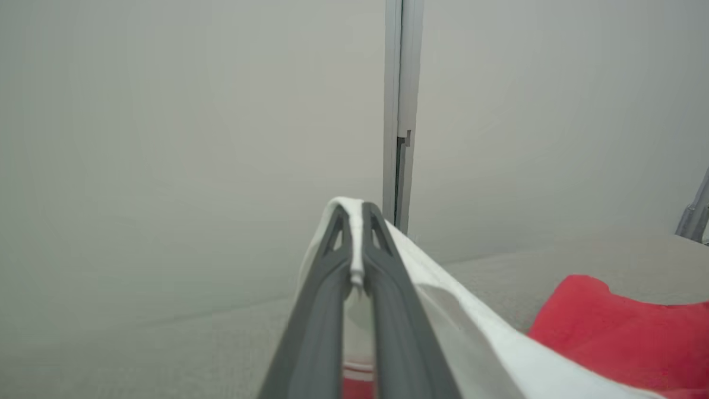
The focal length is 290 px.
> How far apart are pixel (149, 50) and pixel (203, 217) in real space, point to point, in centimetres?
28.9 centimetres
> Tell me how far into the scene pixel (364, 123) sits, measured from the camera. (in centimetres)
55.2 centimetres
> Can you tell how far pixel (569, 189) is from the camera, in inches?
28.9 inches
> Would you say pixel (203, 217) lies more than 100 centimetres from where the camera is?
nope
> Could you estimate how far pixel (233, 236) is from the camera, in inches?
22.9 inches
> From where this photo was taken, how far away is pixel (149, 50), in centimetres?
43.3 centimetres
